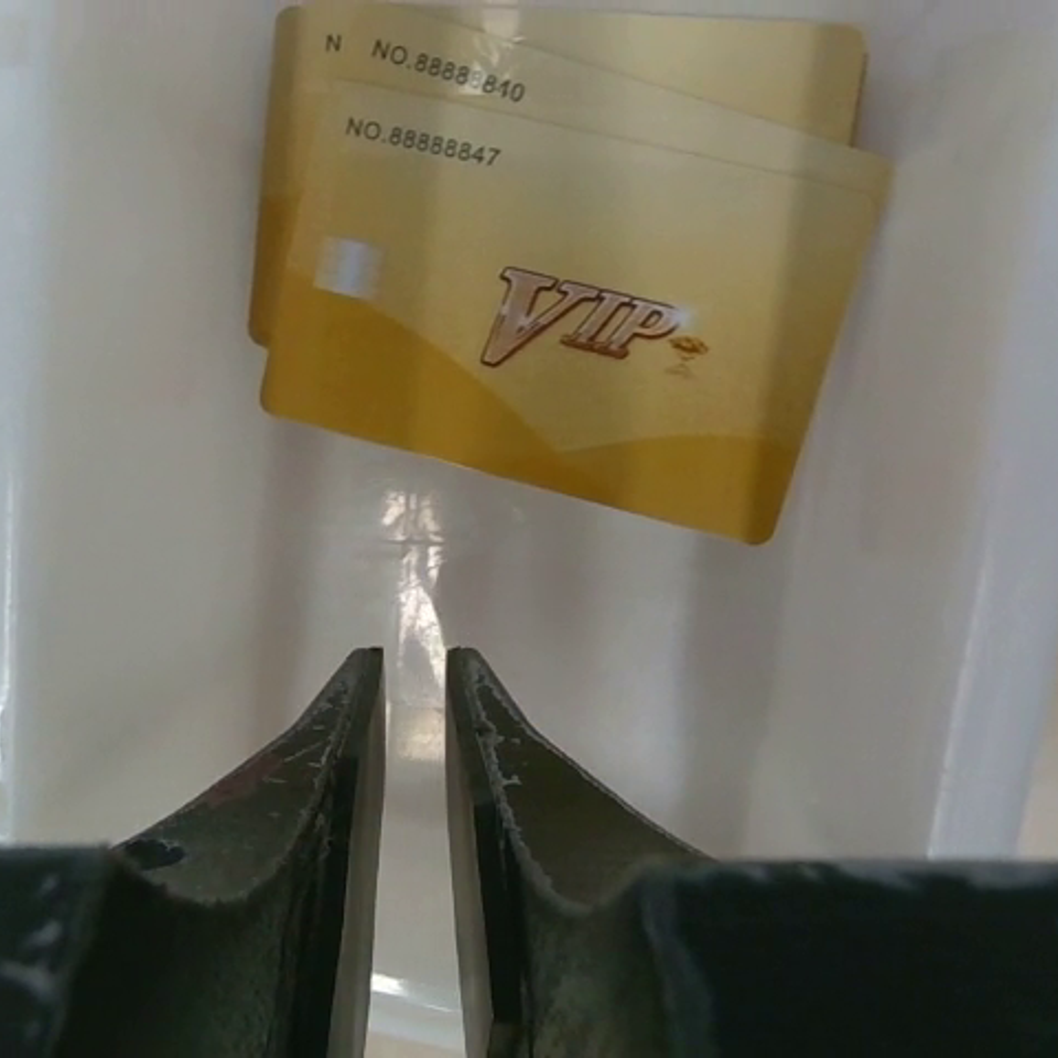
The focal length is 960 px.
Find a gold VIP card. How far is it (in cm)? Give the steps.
Pixel: (565, 298)
Edge pixels: (294, 234), (824, 369)
Span in pixels = √((824 − 294)² + (369 − 234)²) = 547 px
Actual span ≈ 8.5 cm
Depth = focal length × actual span / span in pixels = 960 × 8.5 / 547 = 14.9 cm
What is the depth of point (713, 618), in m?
0.17
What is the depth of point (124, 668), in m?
0.14
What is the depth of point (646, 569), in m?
0.17
